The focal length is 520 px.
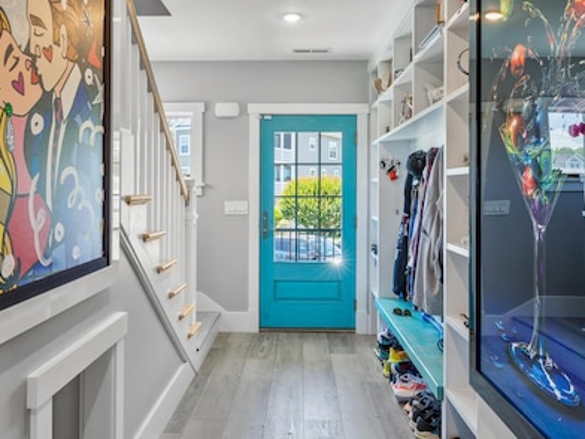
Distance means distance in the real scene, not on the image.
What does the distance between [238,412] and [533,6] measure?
2688 mm

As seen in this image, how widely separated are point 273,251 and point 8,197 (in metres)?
3.76

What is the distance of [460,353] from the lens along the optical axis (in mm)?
2445

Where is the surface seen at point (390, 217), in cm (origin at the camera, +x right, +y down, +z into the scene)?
(79, -3, 427)

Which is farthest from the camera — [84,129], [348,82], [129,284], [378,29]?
[348,82]

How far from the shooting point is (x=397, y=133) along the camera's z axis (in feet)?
12.1

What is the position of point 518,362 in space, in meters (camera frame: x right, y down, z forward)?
(0.58, 0.36, 1.40)

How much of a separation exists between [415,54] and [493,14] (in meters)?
1.56

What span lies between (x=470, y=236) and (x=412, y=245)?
1.53 metres

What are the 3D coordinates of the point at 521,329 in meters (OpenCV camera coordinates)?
(0.59, 0.28, 1.39)

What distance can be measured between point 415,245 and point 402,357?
3.10ft

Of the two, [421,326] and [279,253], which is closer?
[421,326]

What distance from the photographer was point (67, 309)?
166 centimetres

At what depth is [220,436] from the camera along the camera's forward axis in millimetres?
2867

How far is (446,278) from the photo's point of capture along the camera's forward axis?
2444mm

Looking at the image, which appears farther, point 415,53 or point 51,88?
point 415,53

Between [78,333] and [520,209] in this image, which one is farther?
[78,333]

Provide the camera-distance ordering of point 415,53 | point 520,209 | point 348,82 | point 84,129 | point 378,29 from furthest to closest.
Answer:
1. point 348,82
2. point 378,29
3. point 415,53
4. point 84,129
5. point 520,209

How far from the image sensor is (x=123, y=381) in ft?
7.32

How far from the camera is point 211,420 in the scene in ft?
10.1

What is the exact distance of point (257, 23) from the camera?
3612 mm

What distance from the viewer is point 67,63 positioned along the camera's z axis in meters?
1.50

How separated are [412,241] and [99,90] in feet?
6.94
